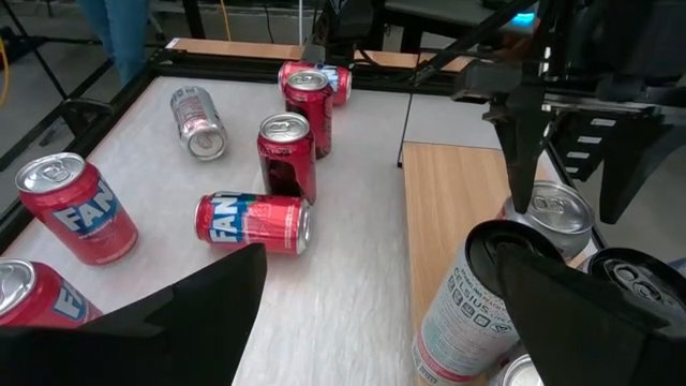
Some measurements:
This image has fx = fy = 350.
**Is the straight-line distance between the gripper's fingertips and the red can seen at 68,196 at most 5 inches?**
no

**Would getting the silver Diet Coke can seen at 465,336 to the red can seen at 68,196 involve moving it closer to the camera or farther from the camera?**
farther

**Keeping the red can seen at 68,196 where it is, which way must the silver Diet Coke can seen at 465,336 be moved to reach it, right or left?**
left

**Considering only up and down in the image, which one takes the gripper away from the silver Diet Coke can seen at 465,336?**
up

